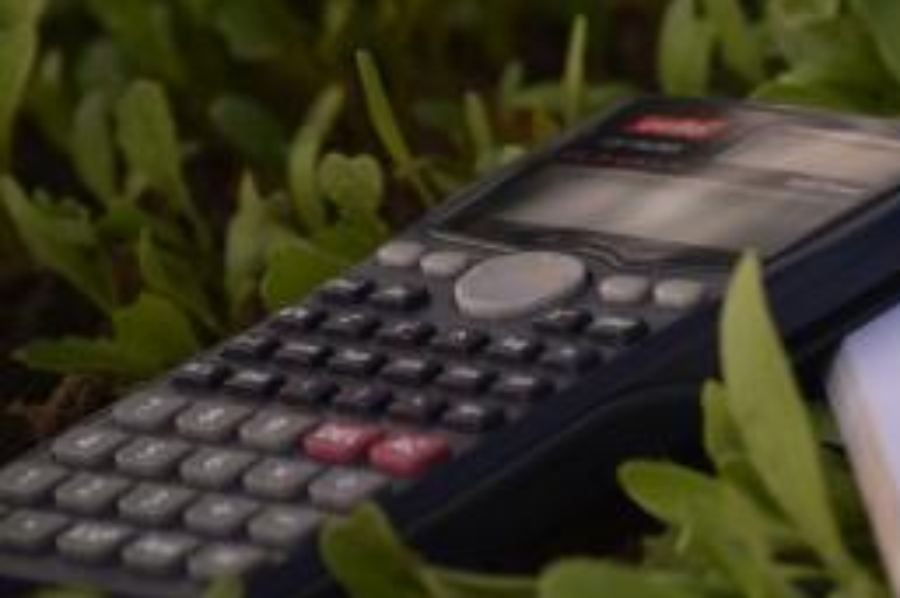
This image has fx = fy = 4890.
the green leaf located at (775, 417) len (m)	0.053
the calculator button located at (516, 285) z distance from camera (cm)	90.7
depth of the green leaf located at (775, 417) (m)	0.832
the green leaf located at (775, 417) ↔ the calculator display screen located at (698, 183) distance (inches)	4.6
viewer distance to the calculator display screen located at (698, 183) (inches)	36.9
